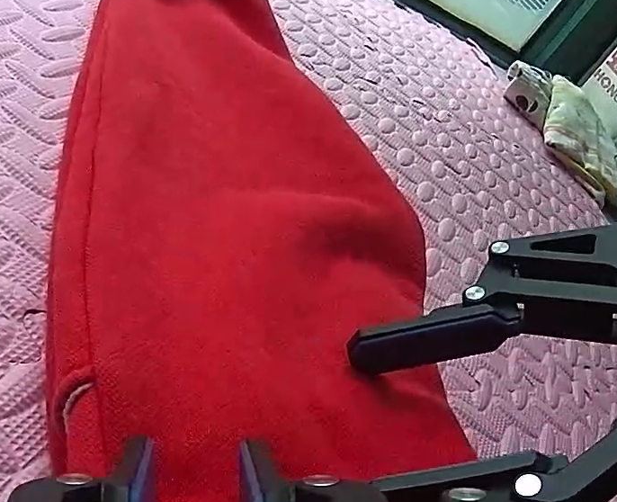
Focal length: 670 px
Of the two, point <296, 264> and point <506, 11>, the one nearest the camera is point <296, 264>.
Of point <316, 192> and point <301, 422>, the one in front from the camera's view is point <301, 422>.
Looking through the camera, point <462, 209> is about 49.8 centimetres away.
